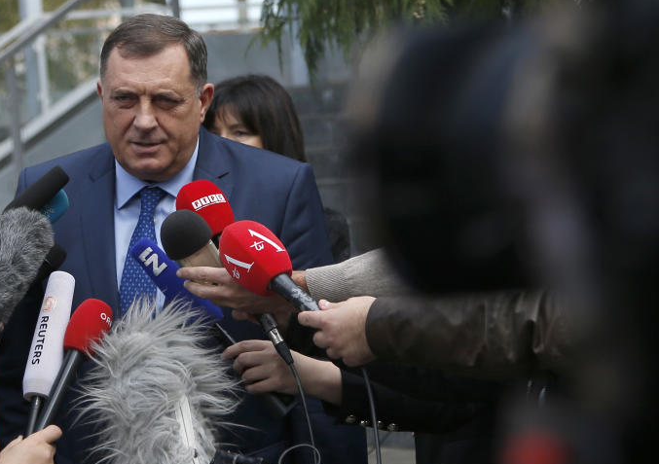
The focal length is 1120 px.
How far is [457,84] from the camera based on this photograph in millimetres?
851

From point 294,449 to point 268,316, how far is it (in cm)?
47

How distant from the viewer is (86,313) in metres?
2.38

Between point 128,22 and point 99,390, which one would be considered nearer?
point 99,390

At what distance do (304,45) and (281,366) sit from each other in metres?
2.52

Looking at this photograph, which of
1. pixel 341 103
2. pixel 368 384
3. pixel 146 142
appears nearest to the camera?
pixel 368 384

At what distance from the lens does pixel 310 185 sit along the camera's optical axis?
9.62 ft

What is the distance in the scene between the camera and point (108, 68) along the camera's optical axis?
297 cm

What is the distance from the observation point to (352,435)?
2791 millimetres

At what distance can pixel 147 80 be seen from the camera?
2.92m

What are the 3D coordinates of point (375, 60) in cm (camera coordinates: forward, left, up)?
(90, -4, 14)

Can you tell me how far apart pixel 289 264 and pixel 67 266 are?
0.82m

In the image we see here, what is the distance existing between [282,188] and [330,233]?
4.03 ft

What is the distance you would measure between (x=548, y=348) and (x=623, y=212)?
1073mm

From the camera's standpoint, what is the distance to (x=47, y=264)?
2.63 metres

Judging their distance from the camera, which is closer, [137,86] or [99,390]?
[99,390]

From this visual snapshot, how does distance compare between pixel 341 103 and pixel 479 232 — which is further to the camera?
pixel 341 103

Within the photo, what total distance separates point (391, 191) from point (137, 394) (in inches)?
57.3

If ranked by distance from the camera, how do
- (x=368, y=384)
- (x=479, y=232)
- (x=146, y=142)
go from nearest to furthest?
(x=479, y=232), (x=368, y=384), (x=146, y=142)

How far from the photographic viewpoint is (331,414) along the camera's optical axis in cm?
247

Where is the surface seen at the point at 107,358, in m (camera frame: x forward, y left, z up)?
(2.32, 0.46, -0.26)

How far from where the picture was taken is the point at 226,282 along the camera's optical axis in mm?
2249

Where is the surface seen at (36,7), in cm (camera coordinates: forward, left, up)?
(1291, 336, 258)
